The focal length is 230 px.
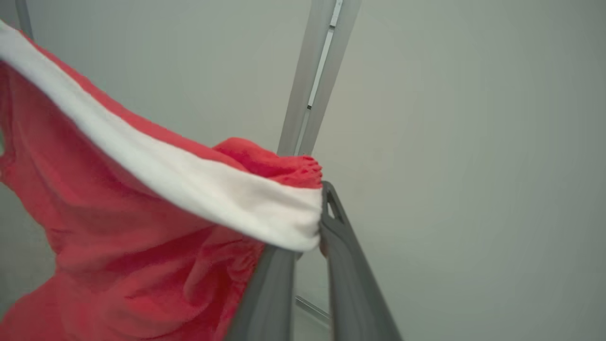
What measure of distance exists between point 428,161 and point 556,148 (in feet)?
0.599

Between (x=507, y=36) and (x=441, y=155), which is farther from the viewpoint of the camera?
(x=441, y=155)

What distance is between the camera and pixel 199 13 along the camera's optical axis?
18.44 inches

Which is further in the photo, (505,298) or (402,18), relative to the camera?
(505,298)

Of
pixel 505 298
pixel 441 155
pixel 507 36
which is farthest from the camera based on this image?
pixel 505 298

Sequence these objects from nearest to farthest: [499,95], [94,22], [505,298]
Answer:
[499,95] → [505,298] → [94,22]

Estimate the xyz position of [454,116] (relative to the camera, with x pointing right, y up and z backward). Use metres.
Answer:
(0.252, 0.090, -0.381)

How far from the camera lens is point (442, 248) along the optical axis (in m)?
0.486

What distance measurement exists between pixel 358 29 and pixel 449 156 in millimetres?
268

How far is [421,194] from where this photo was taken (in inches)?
18.03

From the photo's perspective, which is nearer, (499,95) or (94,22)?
(499,95)

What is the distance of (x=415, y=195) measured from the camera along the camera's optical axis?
1.520 ft

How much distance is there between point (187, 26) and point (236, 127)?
237mm

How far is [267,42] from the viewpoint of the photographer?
1.450 ft

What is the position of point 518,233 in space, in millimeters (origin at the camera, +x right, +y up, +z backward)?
(398, -115, -416)

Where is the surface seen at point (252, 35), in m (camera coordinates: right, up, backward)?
(-0.098, 0.261, -0.447)

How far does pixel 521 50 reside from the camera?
314mm

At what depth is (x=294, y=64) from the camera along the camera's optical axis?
0.441 m

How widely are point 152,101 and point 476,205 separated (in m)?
0.799

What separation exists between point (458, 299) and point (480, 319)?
7.2cm

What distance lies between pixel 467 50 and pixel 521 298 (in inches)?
19.94

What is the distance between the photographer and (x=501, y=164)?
0.383m

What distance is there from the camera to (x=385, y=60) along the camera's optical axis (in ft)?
1.267
